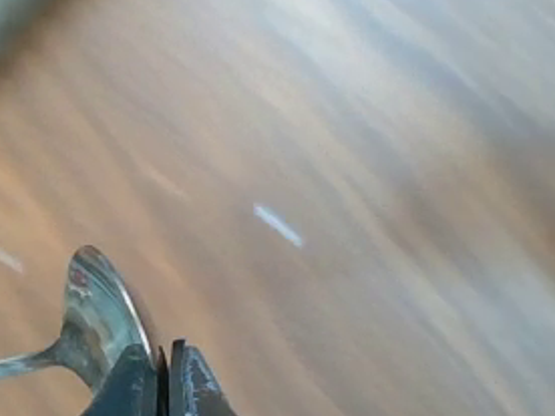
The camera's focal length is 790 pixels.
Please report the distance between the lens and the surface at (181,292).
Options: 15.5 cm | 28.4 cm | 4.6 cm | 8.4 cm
28.4 cm
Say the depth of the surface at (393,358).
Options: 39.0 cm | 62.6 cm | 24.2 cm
24.2 cm
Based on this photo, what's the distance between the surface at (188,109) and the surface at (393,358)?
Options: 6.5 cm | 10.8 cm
10.8 cm
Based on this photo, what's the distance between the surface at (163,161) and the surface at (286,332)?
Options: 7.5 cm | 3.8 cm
7.5 cm
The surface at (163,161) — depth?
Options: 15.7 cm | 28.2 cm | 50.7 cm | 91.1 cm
28.2 cm
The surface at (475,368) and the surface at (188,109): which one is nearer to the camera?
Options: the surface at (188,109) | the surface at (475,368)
the surface at (475,368)
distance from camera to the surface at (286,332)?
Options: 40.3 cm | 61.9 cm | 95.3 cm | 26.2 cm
26.2 cm
